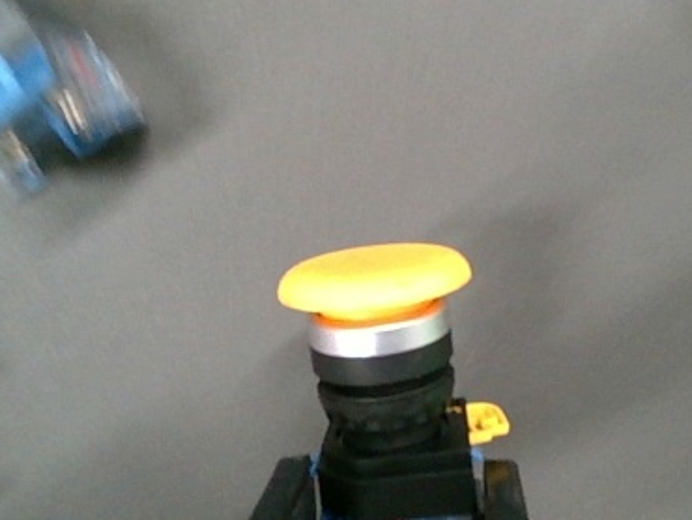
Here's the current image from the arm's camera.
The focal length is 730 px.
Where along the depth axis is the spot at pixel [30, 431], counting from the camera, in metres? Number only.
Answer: 0.223
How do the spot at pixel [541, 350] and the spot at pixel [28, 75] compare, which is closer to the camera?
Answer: spot at pixel [28, 75]
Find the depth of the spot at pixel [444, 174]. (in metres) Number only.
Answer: 0.206
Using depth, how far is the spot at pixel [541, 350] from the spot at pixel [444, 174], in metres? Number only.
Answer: 0.061
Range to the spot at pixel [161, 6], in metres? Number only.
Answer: 0.202
